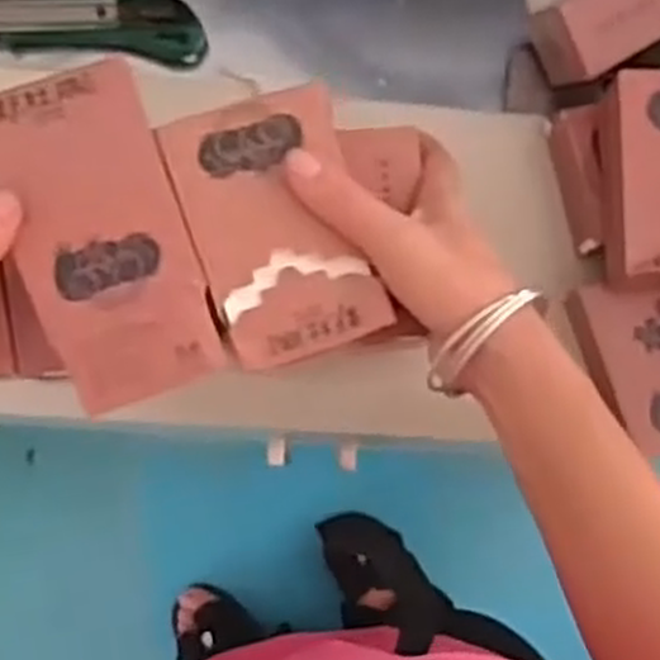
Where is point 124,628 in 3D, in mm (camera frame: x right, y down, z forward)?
(-301, 442, 1460)

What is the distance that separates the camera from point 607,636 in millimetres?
405

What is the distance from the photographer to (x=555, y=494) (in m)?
0.42

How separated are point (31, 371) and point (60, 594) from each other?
3.391ft

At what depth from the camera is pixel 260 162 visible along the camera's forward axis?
0.47 meters

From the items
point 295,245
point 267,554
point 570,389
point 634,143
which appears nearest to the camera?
point 570,389

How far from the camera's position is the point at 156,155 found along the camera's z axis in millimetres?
464

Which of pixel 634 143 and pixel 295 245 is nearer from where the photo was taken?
pixel 295 245

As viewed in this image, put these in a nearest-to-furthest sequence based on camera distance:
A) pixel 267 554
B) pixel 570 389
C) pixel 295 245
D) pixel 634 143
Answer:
pixel 570 389
pixel 295 245
pixel 634 143
pixel 267 554

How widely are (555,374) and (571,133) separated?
194mm

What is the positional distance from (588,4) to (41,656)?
1224mm

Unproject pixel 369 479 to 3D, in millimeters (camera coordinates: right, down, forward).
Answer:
(58, 220, 1447)

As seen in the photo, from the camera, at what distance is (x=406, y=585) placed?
51.21 inches

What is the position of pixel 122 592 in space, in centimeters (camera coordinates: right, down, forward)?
(-30.2, 38.6, 146.0)

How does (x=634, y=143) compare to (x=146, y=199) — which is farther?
(x=634, y=143)

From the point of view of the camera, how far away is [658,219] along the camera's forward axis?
1.690 feet

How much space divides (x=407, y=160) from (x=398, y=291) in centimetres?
8.7

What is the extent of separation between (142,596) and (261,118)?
114.0cm

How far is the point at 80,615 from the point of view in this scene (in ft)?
4.76

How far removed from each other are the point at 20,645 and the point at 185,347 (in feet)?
3.71

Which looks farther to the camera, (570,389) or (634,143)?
(634,143)

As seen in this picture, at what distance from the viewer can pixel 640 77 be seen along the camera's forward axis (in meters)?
0.52

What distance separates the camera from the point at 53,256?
46.1cm
